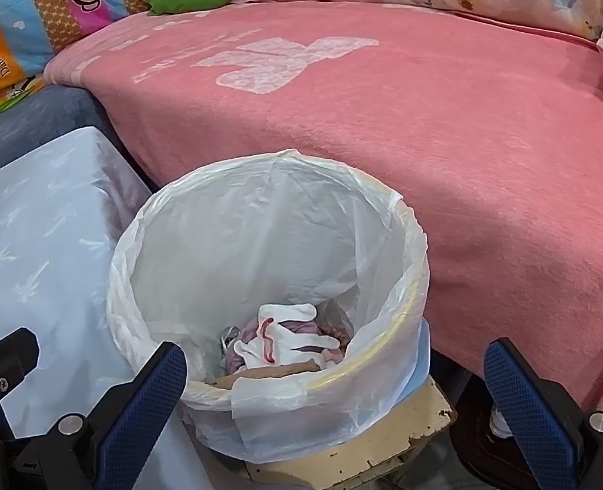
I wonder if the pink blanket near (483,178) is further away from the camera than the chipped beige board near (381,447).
Nope

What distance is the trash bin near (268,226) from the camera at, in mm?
401 millimeters

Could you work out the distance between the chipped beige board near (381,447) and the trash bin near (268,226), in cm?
28.9 centimeters

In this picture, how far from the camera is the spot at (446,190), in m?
0.286 meters

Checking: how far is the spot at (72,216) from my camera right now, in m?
0.356 meters

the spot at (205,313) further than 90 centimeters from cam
Nope

